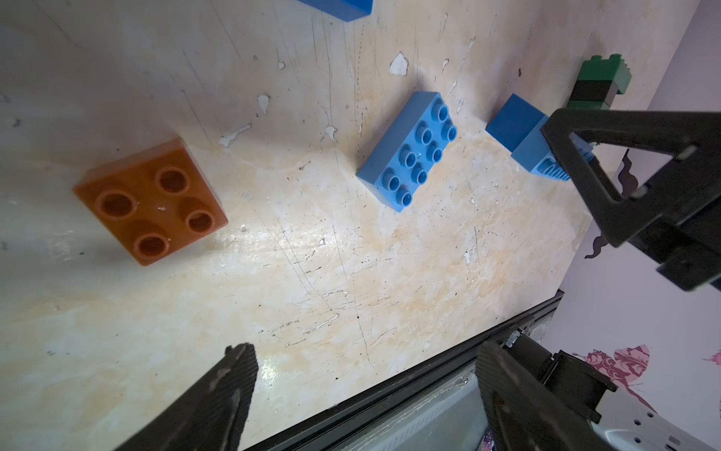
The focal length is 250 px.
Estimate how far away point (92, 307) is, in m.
0.102
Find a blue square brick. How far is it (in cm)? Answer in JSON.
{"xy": [401, 160], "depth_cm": 14.2}
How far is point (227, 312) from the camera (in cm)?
13.7
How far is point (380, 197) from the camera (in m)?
0.157
